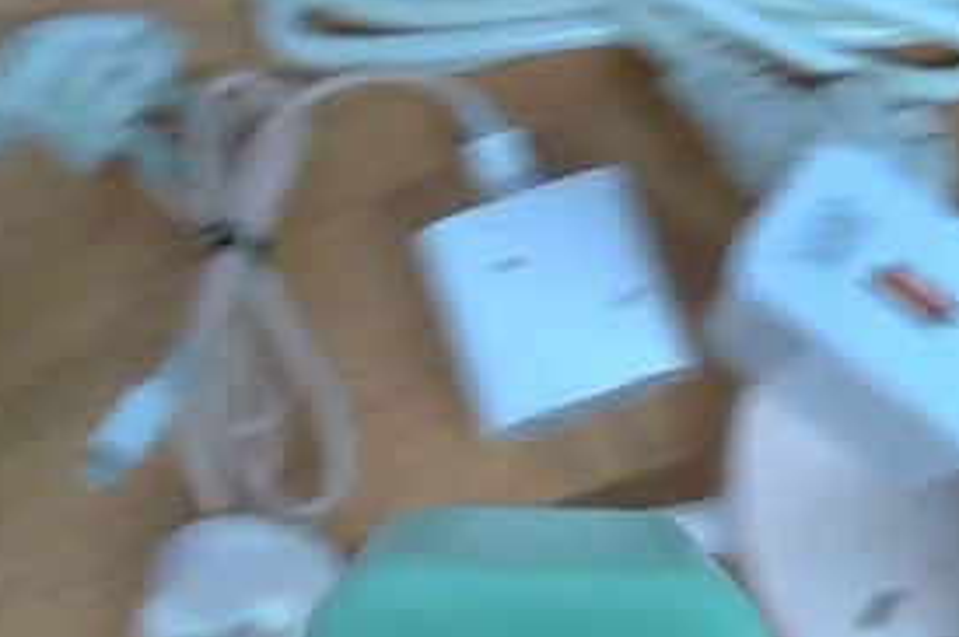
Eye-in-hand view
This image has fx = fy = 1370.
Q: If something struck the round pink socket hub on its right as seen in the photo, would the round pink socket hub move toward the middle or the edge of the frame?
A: the middle
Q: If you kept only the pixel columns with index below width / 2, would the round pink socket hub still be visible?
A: no
